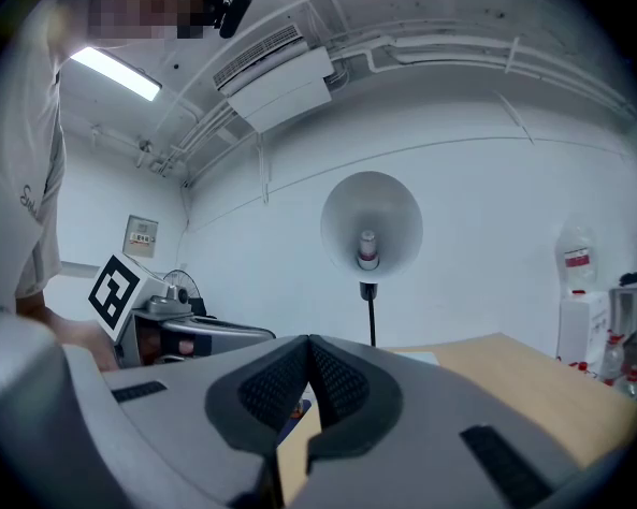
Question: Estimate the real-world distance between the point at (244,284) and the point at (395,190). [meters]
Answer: 1.57 m.

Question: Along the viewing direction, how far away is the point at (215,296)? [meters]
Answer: 1.67 m.

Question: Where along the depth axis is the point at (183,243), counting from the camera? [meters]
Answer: 2.12 m.

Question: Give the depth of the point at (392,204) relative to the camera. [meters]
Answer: 0.24 m.

